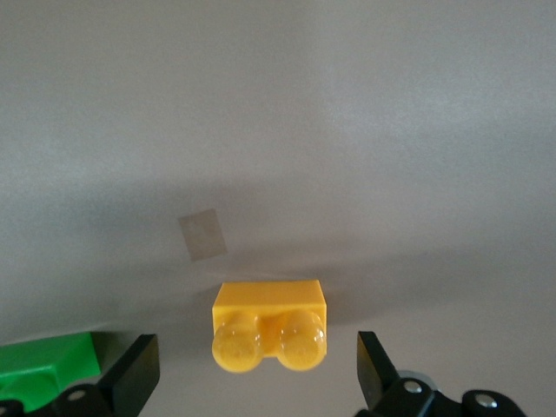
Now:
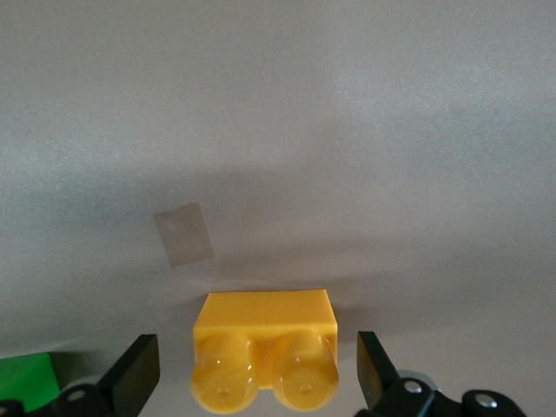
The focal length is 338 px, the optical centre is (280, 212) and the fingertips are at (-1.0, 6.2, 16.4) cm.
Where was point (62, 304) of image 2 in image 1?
[101, 292]
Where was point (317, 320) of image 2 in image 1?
[310, 302]
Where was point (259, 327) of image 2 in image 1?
[264, 307]
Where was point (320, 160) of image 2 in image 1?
[313, 174]
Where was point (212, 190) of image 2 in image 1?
[226, 198]
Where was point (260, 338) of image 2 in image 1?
[265, 315]
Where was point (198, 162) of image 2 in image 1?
[214, 175]
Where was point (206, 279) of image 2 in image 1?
[220, 271]
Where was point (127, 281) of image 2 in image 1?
[156, 273]
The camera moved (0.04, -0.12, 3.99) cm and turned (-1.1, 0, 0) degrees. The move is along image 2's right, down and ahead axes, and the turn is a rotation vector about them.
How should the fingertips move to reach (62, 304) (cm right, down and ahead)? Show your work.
Match in image 1: (101, 292)
Lens distortion: small
Corrected for the turn = (101, 292) rotated by (1.1, 0, 0) degrees = (102, 285)
Parallax in x = 102 − 62 = 40 px
Pixels from centre = 102 − 280 = -178 px
Depth = (focal length × move right − pixels from centre × move ahead) ÷ parallax = (338 × 0.04 − (-178) × 3.99) ÷ 40 = (13.52 − (-710.22)) ÷ 40 = 723.74 ÷ 40 = 18.1 cm
Right of the camera ≈ -11.9 cm
Down from the camera ≈ 5.0 cm
From the fingertips = (right, down, depth) − fingertips = (-11.9, 5.0, 18.1) − (-1.0, 6.2, 16.4) = (-10.9, -1.2, 1.7) cm
Between the fingers? no
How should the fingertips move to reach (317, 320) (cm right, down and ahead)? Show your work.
Match in image 1: (310, 302)
Lens distortion: small
Corrected for the turn = (310, 302) rotated by (1.1, 0, 0) degrees = (310, 295)
Parallax in y = 295 − 320 = -25 px
Pixels from centre = 295 − 212 = 83 px
Depth = (focal length × move down − pixels from centre × move ahead) ÷ parallax = (338 × (-0.12) − 83 × 3.99) ÷ (-25) = (-40.56 − 331.17) ÷ (-25) = -371.73 ÷ (-25) = 14.9 cm
Right of the camera = (x − centre x) × depth ÷ focal length = (317 − 280) × 14.9 ÷ 338 = 1.6 cm
Down from the camera = (y − centre y) × depth ÷ focal length = (320 − 212) × 14.9 ÷ 338 = 4.8 cm
From the fingertips = (right, down, depth) − fingertips = (1.6, 4.8, 14.9) − (-1.0, 6.2, 16.4) = (2.6, -1.4, -1.5) cm
Between the fingers? maybe
